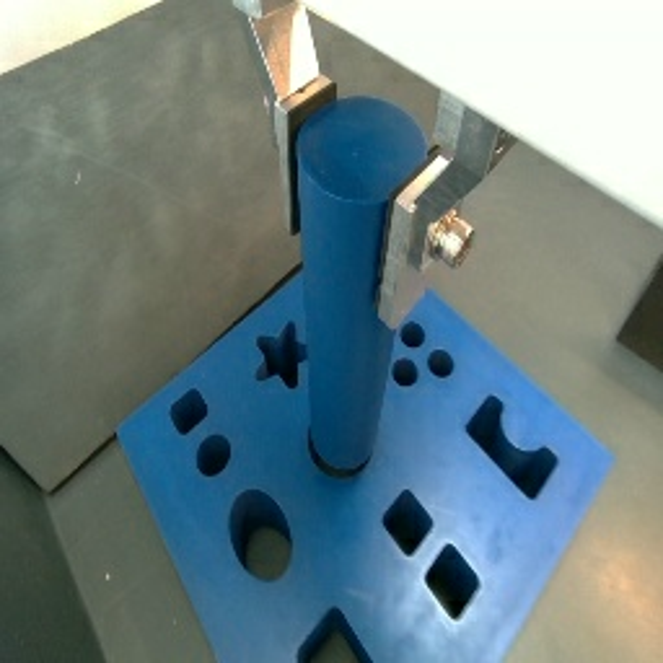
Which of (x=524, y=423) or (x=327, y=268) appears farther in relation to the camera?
(x=524, y=423)

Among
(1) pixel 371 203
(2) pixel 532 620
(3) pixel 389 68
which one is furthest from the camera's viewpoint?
(3) pixel 389 68

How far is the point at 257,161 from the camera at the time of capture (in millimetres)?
383

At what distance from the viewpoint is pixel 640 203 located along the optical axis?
65mm

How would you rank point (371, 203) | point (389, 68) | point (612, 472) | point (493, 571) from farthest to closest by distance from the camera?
1. point (389, 68)
2. point (612, 472)
3. point (493, 571)
4. point (371, 203)

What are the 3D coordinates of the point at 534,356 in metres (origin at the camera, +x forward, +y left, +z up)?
(0.347, -0.182, -0.014)

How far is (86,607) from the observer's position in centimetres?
26.6

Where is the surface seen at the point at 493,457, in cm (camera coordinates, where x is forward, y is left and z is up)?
(27.8, -11.7, -6.3)

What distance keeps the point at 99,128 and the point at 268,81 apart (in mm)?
255

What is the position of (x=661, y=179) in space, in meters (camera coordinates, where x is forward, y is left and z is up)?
(0.062, -0.052, 0.018)

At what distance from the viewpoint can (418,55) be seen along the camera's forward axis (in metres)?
0.082

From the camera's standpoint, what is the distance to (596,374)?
0.336 meters

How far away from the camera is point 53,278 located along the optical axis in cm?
30.3

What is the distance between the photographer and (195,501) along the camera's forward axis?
0.245m

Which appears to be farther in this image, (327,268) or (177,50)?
(177,50)

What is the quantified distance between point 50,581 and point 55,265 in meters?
0.167

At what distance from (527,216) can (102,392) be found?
432 millimetres

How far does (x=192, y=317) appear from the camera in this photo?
1.157 ft

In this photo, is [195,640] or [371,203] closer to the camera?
[371,203]

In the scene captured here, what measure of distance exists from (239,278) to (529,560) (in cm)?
27.8

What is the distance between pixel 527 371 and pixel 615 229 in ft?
0.619

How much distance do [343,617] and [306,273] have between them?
14.8 cm

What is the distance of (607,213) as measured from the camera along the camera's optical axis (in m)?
0.433
